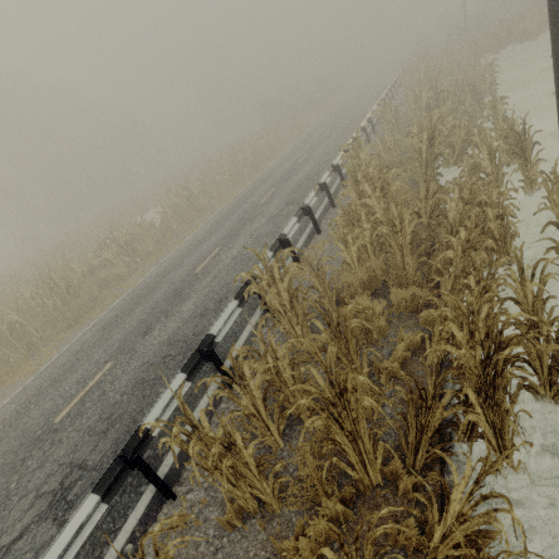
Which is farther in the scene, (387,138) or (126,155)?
(126,155)

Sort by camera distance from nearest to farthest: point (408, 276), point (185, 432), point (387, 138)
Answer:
point (185, 432) < point (408, 276) < point (387, 138)

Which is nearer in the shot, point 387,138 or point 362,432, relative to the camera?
point 362,432

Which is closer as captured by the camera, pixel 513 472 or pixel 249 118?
pixel 513 472

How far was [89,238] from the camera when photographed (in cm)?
2955

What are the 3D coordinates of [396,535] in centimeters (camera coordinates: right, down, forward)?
(107, 234, 347)

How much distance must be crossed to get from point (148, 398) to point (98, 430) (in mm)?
966

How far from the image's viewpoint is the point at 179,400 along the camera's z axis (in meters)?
3.87

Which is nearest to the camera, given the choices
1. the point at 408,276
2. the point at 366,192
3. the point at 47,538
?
the point at 47,538

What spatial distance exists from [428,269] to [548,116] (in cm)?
1122

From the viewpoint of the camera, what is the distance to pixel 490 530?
11.0 ft

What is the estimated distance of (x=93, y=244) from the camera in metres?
29.3

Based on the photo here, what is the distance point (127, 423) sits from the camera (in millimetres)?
7015

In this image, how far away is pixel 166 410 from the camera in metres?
5.90

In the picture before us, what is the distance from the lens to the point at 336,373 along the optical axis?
350 cm

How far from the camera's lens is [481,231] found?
6681 millimetres

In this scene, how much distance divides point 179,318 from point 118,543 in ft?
18.8

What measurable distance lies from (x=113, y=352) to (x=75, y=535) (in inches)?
239

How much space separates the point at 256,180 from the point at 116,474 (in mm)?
20481

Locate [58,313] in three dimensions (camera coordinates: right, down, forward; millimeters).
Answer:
(-8071, 1295, 15371)

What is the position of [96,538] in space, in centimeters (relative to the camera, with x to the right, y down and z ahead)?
(-230, 328, 509)

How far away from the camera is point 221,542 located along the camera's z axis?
4.41m
